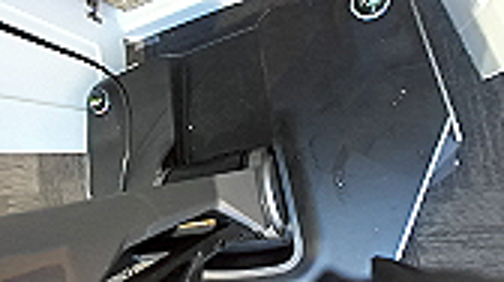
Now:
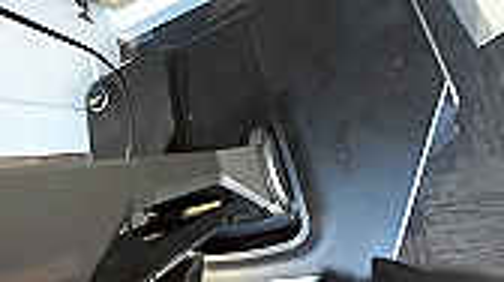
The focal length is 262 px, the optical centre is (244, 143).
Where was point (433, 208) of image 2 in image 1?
[427, 235]
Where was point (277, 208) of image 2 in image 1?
[271, 232]
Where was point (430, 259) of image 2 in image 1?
out of view
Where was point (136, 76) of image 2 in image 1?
[138, 82]
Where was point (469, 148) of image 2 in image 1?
[468, 179]
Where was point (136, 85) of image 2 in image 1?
[138, 92]
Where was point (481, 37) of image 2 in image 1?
[487, 70]
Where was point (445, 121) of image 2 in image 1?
[445, 157]
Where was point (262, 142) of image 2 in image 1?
[261, 163]
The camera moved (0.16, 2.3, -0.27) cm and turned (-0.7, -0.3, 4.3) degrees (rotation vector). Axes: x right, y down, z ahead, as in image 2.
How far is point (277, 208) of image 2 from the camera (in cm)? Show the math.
In image 1: (271, 232)
Lens distortion: small
Without the rotation = (271, 232) rotated by (0.7, 0.3, -4.3) degrees = (279, 226)
Disparity in y = 226 − 208 = 18 px
Pixels from centre = 226 − 143 = 83 px
Depth = (focal length × move down − pixels from centre × move ahead) ÷ disparity = (262 × 2.3 − 83 × (-0.27)) ÷ 18 = (602.6 − (-22.41)) ÷ 18 = 625.01 ÷ 18 = 34.7 cm
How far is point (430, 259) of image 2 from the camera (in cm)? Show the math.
In image 1: out of view, so can't triangulate
Estimated depth ≈ 59.7 cm
